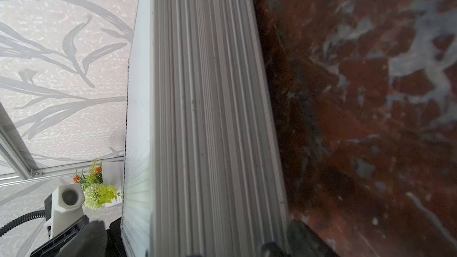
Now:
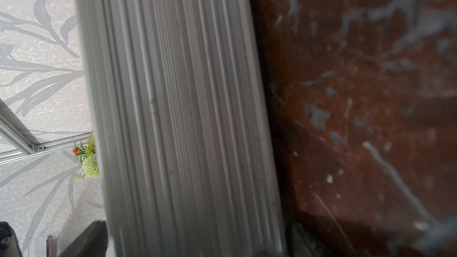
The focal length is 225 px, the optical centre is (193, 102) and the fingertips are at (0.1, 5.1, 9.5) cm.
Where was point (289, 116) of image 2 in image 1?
[335, 165]
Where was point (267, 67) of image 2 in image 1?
[312, 123]
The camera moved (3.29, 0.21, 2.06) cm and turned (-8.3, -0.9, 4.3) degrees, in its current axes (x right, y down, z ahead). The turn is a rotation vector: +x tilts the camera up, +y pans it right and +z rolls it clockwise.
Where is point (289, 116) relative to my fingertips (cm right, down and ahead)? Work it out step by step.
Same point in image 1: (335, 165)
Lens distortion: small
Without the rotation = (335, 165) rotated by (8.3, 0.9, -4.3) degrees = (339, 121)
Shift in x = 339 - 289 = 50 px
Pixels from centre = 339 - 193 = 146 px
Depth = (focal length * move right - pixels from centre * move ahead) / shift = (225 * 3.29 - 146 * 2.06) / 50 = (740.25 - 300.76) / 50 = 439.49 / 50 = 8.8 cm
Right of the camera = (x - centre x) * depth / focal length = (289 - 193) * 8.8 / 225 = 3.8 cm
Down from the camera = (y - centre y) * depth / focal length = (116 - 102) * 8.8 / 225 = 0.5 cm
From the fingertips = (right, down, depth) - fingertips = (3.8, 0.5, 8.8) - (0.1, 5.1, 9.5) = (3.7, -4.6, -0.7) cm
Between the fingers? no
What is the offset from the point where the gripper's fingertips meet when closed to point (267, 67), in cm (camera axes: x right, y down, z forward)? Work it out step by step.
Same point in image 1: (312, 123)
Lens distortion: small
Without the rotation = (312, 123) rotated by (8.3, 0.9, -4.3) degrees = (317, 81)
Shift in x = 317 - 267 = 50 px
Pixels from centre = 317 - 193 = 124 px
Depth = (focal length * move right - pixels from centre * move ahead) / shift = (225 * 3.29 - 124 * 2.06) / 50 = (740.25 - 255.44) / 50 = 484.81 / 50 = 9.7 cm
Right of the camera = (x - centre x) * depth / focal length = (267 - 193) * 9.7 / 225 = 3.2 cm
Down from the camera = (y - centre y) * depth / focal length = (67 - 102) * 9.7 / 225 = -1.5 cm
From the fingertips = (right, down, depth) - fingertips = (3.2, -1.5, 9.7) - (0.1, 5.1, 9.5) = (3.1, -6.6, 0.2) cm
Between the fingers? no
